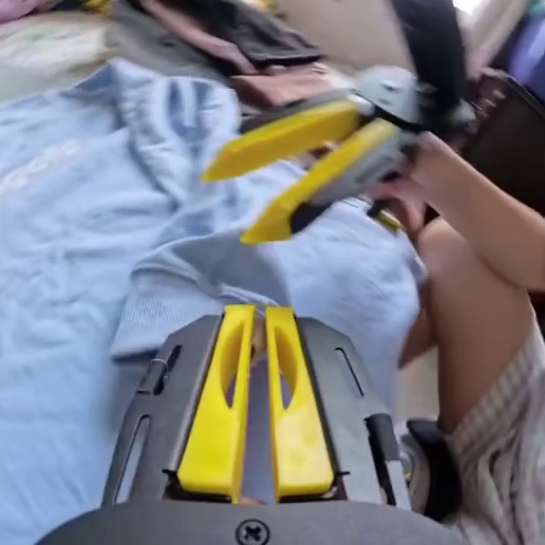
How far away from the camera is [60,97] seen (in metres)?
0.343

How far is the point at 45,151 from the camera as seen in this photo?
10.53 inches

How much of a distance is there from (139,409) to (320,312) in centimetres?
19.4

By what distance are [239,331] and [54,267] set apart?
0.183 m

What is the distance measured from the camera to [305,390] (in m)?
0.080

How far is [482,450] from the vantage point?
0.324 metres

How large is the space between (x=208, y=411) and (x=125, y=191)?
259 mm

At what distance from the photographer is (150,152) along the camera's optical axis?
0.306 m

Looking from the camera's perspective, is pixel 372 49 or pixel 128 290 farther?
pixel 372 49

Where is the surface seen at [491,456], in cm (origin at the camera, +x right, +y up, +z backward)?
(32.1, -25.4, -30.3)

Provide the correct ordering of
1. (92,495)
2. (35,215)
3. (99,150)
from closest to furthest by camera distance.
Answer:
(92,495) → (35,215) → (99,150)

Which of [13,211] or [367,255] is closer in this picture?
[13,211]

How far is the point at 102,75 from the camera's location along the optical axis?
0.347 metres

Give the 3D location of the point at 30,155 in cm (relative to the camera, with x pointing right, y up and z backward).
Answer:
(-27.5, 14.2, -25.8)

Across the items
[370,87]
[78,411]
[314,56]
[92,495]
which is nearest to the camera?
[92,495]

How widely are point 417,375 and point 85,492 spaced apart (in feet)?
3.180

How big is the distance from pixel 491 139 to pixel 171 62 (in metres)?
0.921

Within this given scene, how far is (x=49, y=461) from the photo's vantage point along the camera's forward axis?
118mm

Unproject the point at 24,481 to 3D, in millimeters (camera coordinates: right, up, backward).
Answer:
(-144, -117, -104)

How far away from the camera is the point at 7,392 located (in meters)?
0.131

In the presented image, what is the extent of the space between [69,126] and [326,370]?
0.417 meters

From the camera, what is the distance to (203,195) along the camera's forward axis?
278 millimetres

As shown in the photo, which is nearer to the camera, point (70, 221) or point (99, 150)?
point (70, 221)
